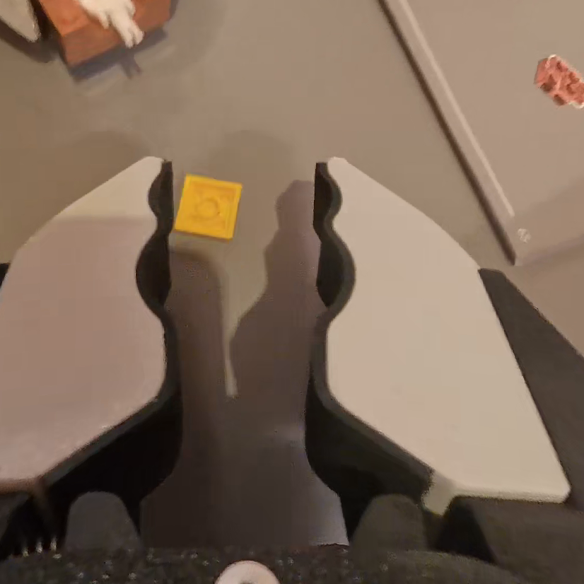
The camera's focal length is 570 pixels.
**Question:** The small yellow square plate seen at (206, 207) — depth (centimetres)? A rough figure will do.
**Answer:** 16 centimetres

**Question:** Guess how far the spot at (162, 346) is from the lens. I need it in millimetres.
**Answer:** 80 millimetres

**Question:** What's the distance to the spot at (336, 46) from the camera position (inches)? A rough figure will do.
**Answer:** 7 inches

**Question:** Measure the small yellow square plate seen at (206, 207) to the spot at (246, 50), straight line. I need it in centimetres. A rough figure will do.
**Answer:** 5 centimetres

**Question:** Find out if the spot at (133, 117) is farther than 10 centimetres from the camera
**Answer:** yep

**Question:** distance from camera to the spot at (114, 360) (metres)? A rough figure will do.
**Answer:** 0.08 metres

